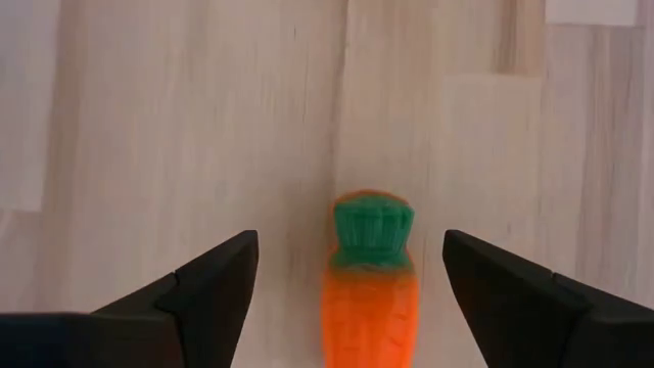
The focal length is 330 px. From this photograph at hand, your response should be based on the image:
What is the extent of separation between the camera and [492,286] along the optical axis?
0.083 metres

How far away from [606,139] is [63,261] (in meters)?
0.261

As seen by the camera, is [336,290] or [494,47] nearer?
[336,290]

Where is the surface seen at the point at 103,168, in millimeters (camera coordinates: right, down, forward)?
(-105, -9, 157)

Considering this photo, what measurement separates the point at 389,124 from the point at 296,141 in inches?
1.74

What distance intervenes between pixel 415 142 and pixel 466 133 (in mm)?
24

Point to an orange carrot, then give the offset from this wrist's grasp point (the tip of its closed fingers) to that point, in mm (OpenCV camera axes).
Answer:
(370, 296), offset (6, 21, 11)

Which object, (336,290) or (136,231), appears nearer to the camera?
(336,290)

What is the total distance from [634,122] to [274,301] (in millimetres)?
187

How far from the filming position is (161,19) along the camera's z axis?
159 mm

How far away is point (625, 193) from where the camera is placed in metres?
0.152

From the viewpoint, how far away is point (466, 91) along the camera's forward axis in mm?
155

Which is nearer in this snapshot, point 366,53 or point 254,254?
point 254,254

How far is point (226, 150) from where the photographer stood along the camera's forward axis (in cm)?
15.6

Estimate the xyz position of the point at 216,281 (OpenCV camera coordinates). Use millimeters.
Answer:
(-24, 21, 73)

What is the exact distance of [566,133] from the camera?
153 mm

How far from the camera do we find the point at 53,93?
0.520 feet

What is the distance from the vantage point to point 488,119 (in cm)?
15.4
